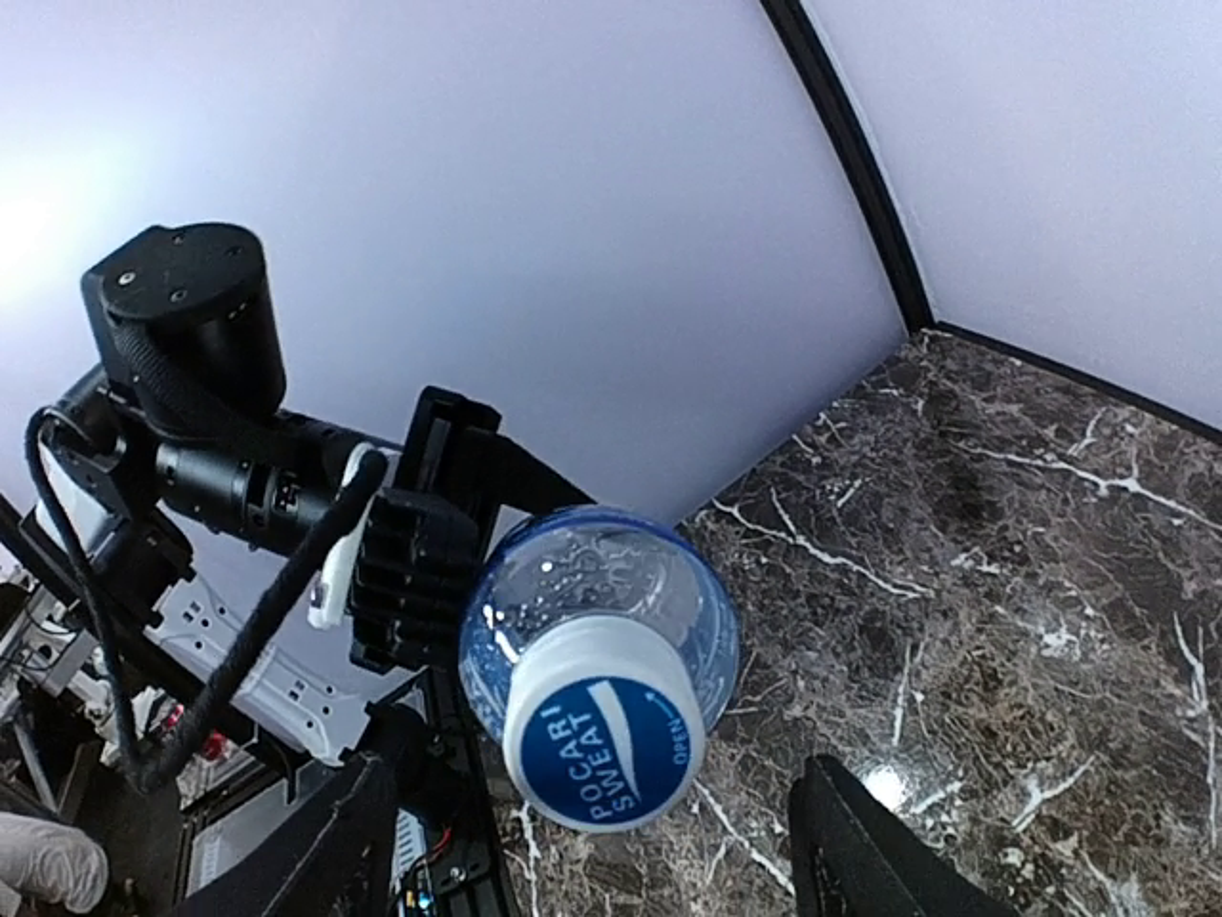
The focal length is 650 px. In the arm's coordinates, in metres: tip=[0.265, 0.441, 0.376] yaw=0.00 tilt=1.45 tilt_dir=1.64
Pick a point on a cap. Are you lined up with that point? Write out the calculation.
Cap: at (608, 738)
Going straight down, the gripper lands at: (595, 792)
Gap right in the picture ≈ 0.007 m
Gap up in the picture ≈ 0.003 m
Picture right, in the arm's axes = (cos(yaw), sin(yaw)) = (cos(0.00), sin(0.00)) = (1.000, 0.000)
Picture up, in the arm's axes = (-sin(yaw), cos(yaw)) = (0.000, 1.000)
Move = gap right × picture right + gap up × picture up = 0.007 × (1.000, 0.000) + 0.003 × (0.000, 1.000) = (0.007, 0.003) m
Target = tip + move = (0.265, 0.441) + (0.007, 0.003) = (0.272, 0.444) m
Length of the move = √(0.007² + 0.003²) = 0.008 m
Lined up (within 0.02 m)? 0.008 < 0.02, so yes
